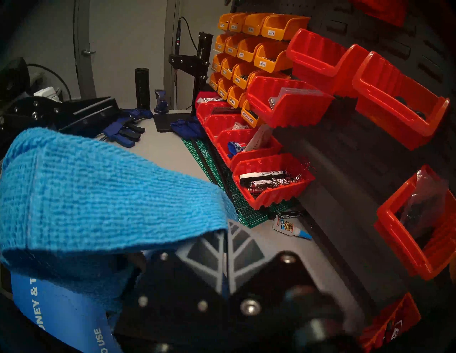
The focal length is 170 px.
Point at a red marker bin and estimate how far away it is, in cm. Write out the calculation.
Location: (279, 162)
Edge pixels: (238, 189), (306, 167)
Span in pixels = √((306 − 238)² + (189 − 167)²) = 71 px
True span ≈ 17.4 cm
Depth = focal length × true span ÷ span in pixels = 170 × 17.4 ÷ 71 = 41.7 cm
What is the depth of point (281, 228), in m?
0.447
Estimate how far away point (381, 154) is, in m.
0.274
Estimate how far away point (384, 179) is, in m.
0.274
